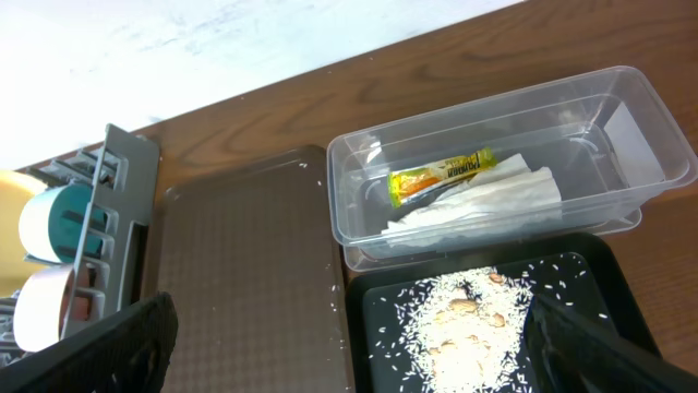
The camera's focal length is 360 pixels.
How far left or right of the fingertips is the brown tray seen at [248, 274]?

13.5 centimetres left

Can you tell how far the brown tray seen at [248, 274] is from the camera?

Approximately 48.0 centimetres

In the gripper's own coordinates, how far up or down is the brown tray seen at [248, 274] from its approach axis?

22.6 centimetres down

